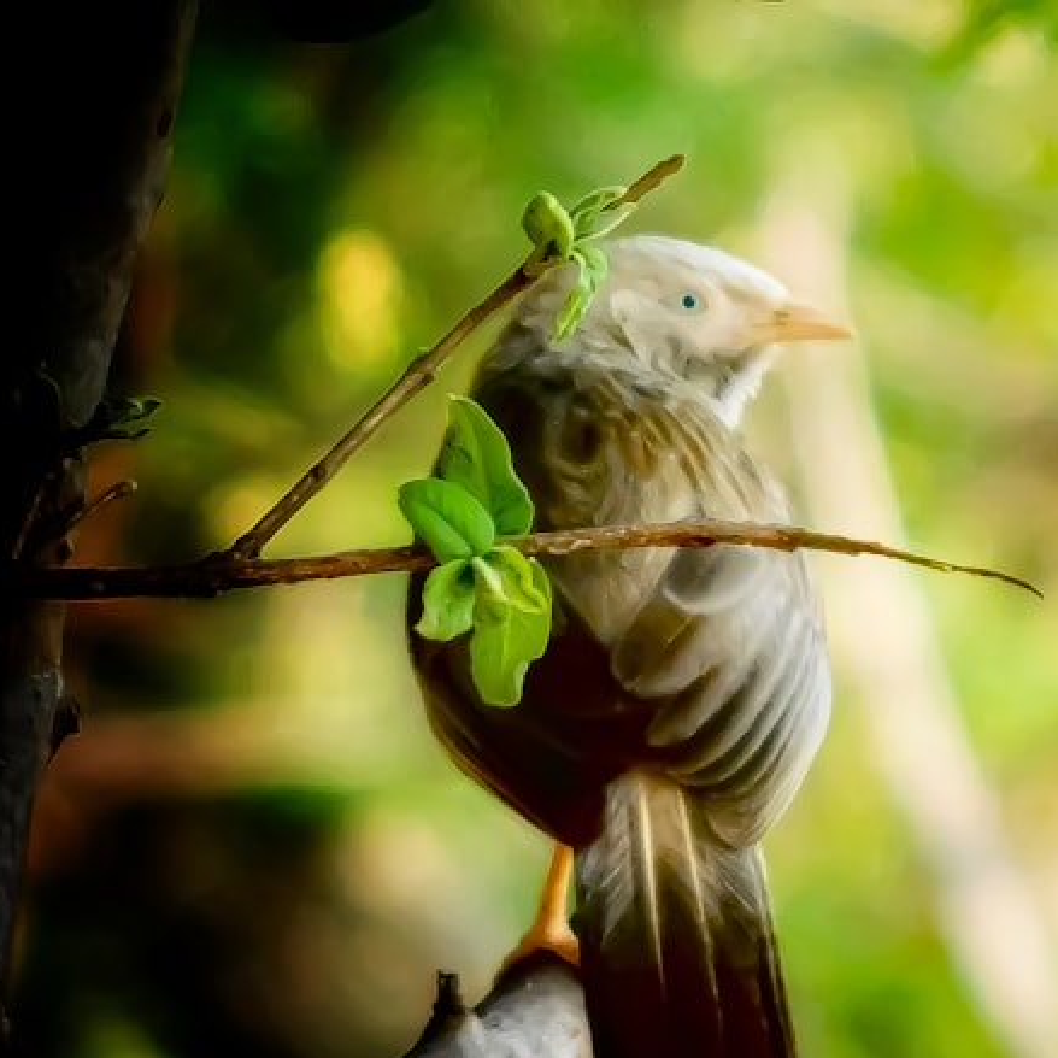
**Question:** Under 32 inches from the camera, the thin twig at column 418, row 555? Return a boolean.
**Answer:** True

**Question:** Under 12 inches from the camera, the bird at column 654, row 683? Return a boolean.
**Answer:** False

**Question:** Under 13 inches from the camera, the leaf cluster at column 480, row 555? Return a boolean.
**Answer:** False

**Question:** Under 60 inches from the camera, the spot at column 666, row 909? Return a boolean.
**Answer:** True

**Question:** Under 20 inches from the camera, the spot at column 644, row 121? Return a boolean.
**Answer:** False

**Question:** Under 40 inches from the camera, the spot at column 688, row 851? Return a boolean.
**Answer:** True

